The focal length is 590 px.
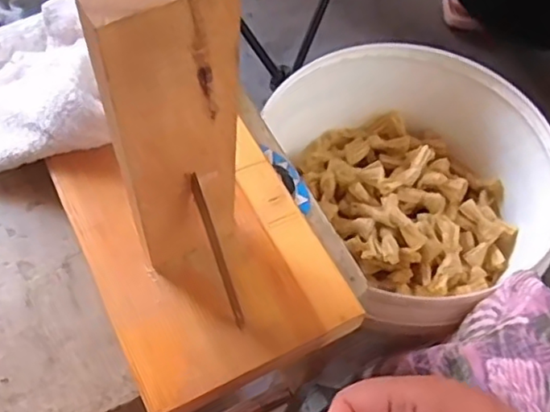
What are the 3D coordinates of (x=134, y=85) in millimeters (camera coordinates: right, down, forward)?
(-55, -46, 230)

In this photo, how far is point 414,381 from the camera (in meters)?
0.276

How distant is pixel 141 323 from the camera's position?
1.131ft

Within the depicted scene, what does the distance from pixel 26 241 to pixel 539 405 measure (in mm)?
344

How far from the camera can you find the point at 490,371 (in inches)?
15.39

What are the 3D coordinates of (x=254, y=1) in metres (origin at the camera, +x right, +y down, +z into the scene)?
(-0.043, -0.392, 1.180)

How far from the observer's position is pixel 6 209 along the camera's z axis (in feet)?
1.350

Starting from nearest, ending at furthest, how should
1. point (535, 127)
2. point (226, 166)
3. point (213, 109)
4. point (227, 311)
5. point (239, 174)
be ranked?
point (213, 109) < point (226, 166) < point (227, 311) < point (239, 174) < point (535, 127)

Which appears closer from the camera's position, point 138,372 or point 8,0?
point 138,372

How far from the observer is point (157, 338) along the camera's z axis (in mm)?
340

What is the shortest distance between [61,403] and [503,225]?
1.590 feet

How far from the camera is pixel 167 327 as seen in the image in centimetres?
34.4

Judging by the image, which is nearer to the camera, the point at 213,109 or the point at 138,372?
the point at 213,109

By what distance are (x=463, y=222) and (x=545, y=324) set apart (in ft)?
0.898

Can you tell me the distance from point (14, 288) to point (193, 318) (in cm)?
12.9

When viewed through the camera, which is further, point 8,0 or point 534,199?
point 8,0

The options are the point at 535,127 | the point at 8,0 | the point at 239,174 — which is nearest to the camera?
the point at 239,174

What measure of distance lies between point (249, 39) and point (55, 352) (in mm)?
754

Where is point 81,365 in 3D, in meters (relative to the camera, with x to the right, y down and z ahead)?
(-0.121, 0.100, 0.354)

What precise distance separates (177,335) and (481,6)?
75.3cm

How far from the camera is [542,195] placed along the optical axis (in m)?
0.609

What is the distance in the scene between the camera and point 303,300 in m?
0.360

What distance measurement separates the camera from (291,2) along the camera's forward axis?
1.214 meters
